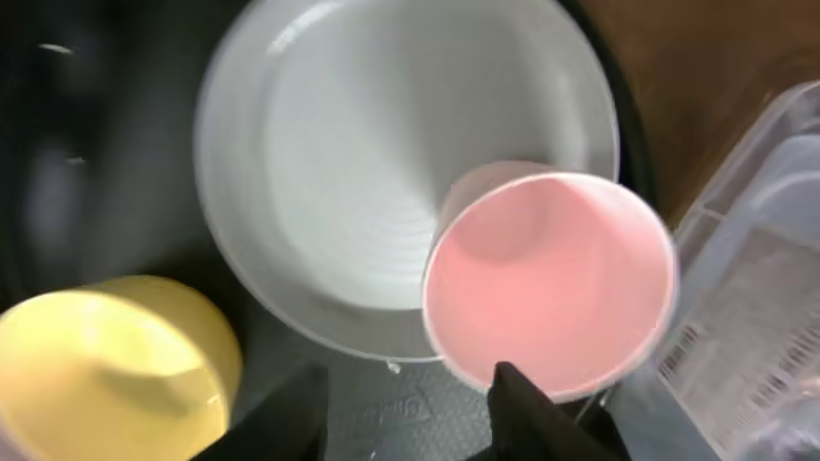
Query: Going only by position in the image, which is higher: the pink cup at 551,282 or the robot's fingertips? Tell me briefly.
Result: In the image, the pink cup at 551,282 appears higher than the robot's fingertips.
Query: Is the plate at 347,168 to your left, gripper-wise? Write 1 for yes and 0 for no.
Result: 1
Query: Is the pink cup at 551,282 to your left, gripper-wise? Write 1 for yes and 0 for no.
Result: 0
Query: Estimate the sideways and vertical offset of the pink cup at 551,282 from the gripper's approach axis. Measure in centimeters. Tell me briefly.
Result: It's 6.5 centimeters to the right and 2.8 centimeters down.
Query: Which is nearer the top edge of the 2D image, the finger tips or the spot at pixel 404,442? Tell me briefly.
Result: The finger tips are nearer the top of the 2D image than the spot at pixel 404,442.
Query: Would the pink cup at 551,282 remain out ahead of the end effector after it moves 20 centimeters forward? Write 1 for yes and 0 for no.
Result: 0
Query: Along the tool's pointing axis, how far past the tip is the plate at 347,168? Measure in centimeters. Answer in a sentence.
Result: Counting only the direction the gripper points, the plate at 347,168 is ahead of the jaw tips by 13.0 centimeters.
